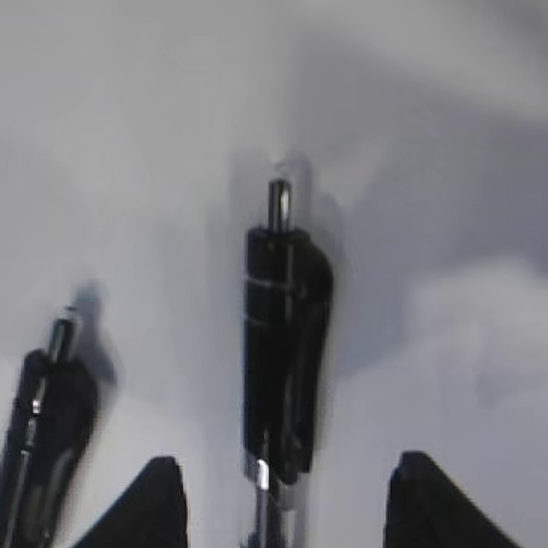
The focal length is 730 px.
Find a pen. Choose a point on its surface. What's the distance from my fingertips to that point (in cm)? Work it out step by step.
Where the fingertips would meet: at (281, 476), depth: about 12.1 cm
Pen: at (56, 395), depth: about 14.3 cm
Ahead = object depth - fingertip depth = 14.3 - 12.1 = 2.2 cm
Right of the fingertips: about -4.4 cm
Down from the fingertips: about -1.1 cm
Total distance = sqrt(ahead^2 + right^2 + down^2) = sqrt(2.2^2 + (-4.4)^2 + (-1.1)^2) = 5.0 cm
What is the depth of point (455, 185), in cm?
13.2
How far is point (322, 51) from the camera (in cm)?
12.6
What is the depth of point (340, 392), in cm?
14.9
